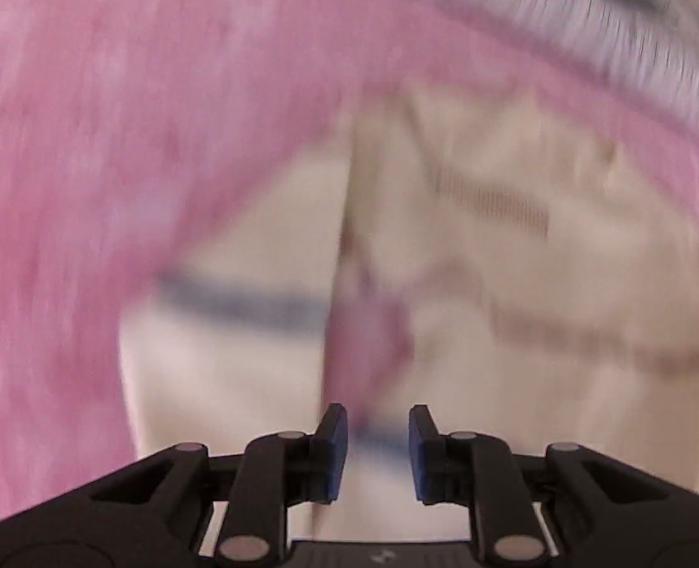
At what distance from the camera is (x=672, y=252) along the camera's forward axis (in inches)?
18.29

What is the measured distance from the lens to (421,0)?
524 mm

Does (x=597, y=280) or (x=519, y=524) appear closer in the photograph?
(x=519, y=524)

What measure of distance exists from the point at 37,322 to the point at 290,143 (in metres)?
0.238

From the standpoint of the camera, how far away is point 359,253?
343mm

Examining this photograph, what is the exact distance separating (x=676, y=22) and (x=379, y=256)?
78.0 centimetres

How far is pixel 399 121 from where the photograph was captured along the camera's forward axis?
417 mm

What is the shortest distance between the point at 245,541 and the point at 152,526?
16 millimetres

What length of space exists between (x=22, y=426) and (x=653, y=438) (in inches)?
19.26

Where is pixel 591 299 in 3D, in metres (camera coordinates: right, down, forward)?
(0.221, 0.013, 0.388)

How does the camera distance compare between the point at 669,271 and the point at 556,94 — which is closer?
the point at 669,271

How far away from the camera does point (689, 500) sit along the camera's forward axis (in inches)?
2.30

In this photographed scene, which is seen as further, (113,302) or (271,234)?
(271,234)

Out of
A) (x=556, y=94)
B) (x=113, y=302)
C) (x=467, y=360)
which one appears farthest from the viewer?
(x=556, y=94)

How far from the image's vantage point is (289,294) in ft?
0.969

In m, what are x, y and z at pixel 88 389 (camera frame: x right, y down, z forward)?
(-0.160, 0.062, 0.249)

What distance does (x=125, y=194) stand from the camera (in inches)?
12.39

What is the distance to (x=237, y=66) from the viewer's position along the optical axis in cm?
39.6

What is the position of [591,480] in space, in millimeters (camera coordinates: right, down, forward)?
(45, 37, 74)

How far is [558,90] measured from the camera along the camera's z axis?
525mm

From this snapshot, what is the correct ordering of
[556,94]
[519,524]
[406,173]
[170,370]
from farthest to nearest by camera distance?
[556,94], [406,173], [170,370], [519,524]

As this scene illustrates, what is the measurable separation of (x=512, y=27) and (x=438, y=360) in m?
0.464

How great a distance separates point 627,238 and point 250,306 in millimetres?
403
